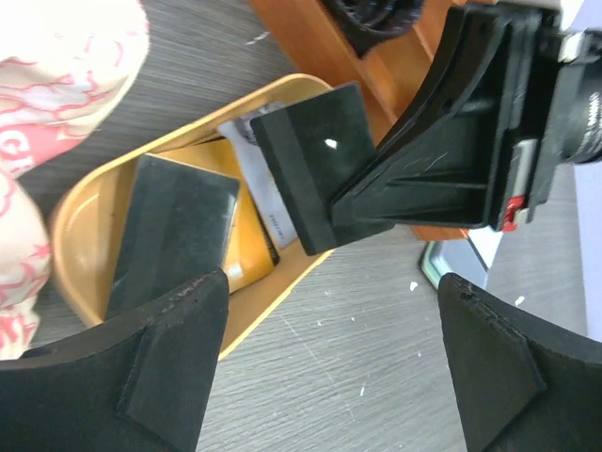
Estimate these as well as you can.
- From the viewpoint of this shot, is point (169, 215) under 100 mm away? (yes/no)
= No.
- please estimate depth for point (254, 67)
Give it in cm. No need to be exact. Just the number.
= 28
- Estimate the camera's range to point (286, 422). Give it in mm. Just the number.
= 268
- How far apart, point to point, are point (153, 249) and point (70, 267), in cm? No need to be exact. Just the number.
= 3
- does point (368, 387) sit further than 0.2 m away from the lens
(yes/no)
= Yes.
